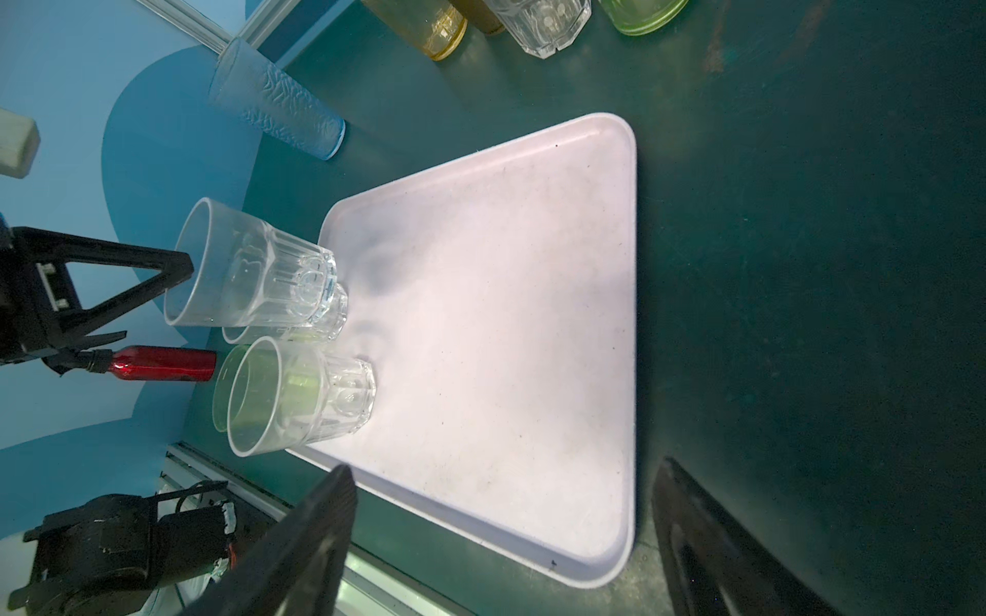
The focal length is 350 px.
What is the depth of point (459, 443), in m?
0.255
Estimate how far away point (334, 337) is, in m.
0.379
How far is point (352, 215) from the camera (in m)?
0.424
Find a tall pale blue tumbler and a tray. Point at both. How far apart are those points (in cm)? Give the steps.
Tall pale blue tumbler: at (251, 91), depth ≈ 40.4 cm
Tray: at (488, 251), depth ≈ 28.4 cm
Offset across the image ≈ 33.5 cm
Depth offset = 40.4 − 28.4 = 12.0 cm
Total distance = √(offset across the image² + depth offset²) = √(33.5² + 12.0²) = 35.6 cm
